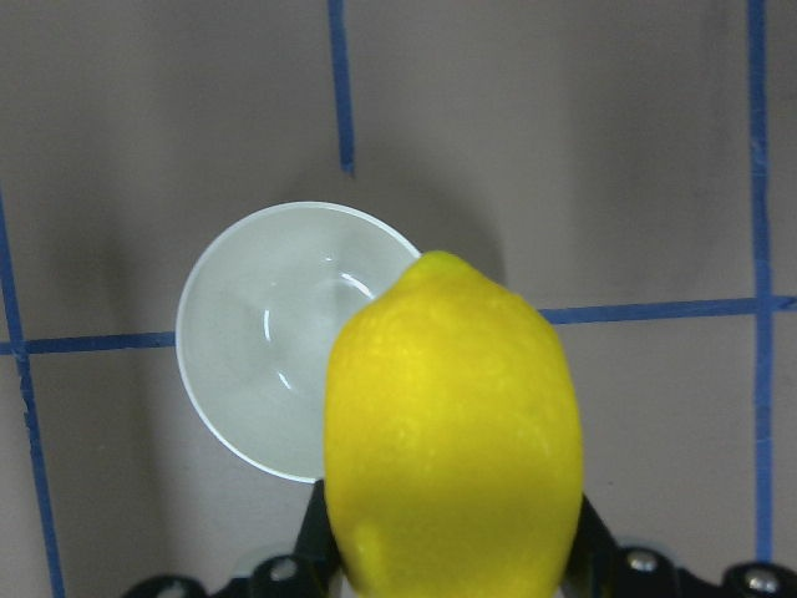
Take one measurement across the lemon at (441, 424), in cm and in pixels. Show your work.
Physical size ≈ 5.7 cm
Opposite edges: (325, 424), (578, 424)
Size in pixels = 578 - 325 = 253 px
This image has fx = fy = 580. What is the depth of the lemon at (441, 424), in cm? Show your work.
Depth = focal length * physical size / size in pixels = 580 * 5.7 / 253 = 13.1 cm
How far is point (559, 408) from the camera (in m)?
0.13
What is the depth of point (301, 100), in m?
0.36
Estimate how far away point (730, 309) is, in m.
0.35
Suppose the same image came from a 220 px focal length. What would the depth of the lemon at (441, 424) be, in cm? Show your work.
Depth = focal length * physical size / size in pixels = 220 * 5.7 / 253 = 5.0 cm
